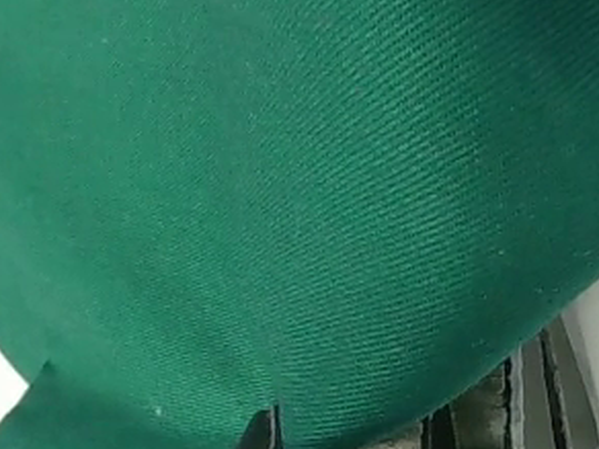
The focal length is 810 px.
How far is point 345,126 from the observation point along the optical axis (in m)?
0.11

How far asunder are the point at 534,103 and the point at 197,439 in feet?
0.31

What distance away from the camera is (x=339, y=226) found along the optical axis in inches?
4.42

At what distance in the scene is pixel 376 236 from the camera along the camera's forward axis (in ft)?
0.36

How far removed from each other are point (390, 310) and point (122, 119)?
6.7 centimetres

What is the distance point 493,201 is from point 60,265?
4.36 inches

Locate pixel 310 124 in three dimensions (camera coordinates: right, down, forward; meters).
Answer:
(0.002, -0.013, 0.111)

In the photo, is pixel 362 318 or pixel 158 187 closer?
pixel 362 318

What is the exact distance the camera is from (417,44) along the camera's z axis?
98mm

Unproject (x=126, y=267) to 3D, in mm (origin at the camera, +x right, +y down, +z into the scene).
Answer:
(-34, 9, 161)

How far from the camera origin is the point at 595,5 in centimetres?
9.7

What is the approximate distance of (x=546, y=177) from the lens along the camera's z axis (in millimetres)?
101

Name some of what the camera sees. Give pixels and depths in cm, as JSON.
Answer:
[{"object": "cloth", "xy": [353, 99], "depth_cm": 10.5}]

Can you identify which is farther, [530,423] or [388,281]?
[530,423]

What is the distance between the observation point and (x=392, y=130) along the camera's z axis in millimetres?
102

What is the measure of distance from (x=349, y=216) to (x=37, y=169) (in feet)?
0.31

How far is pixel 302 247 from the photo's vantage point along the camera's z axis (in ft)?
0.39
